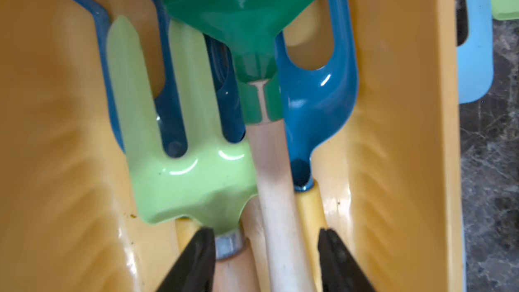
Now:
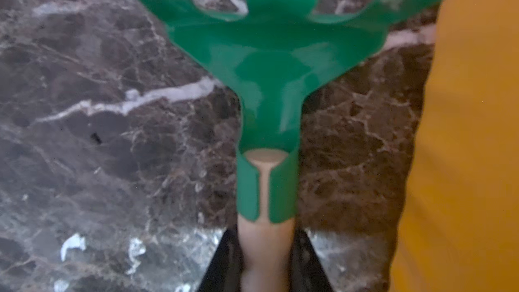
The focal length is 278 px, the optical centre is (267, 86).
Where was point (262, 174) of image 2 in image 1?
moved
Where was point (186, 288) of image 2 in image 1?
out of view
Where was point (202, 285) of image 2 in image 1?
on the gripper
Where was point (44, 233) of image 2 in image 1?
out of view
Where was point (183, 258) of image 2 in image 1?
out of view
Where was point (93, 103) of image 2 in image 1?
out of view
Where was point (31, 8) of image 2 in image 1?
out of view
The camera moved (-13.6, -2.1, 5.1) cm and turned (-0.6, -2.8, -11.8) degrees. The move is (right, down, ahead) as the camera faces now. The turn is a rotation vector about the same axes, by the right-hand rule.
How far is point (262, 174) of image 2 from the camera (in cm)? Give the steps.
Same point in image 1: it moved, so can't triangulate
Estimated depth ≈ 7.7 cm
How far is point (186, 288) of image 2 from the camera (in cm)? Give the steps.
Same point in image 1: out of view, so can't triangulate
Estimated depth ≈ 10.5 cm
